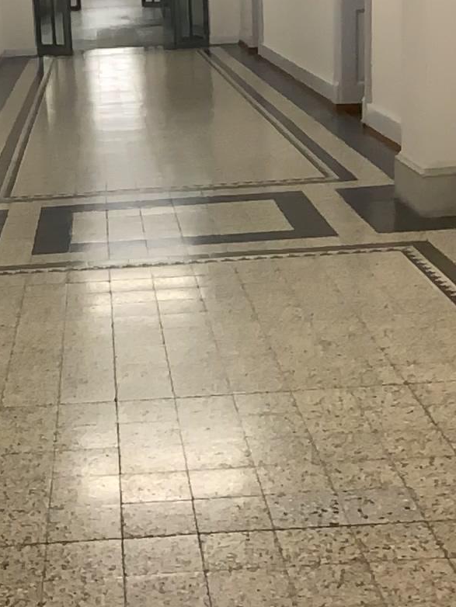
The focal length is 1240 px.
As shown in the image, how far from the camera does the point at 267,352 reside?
4.58 metres

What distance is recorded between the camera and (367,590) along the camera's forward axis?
9.75 ft

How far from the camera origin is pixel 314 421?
397cm

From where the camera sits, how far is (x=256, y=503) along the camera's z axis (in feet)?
11.3

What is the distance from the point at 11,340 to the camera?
4.71 metres

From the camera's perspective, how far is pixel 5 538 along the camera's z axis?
10.7ft
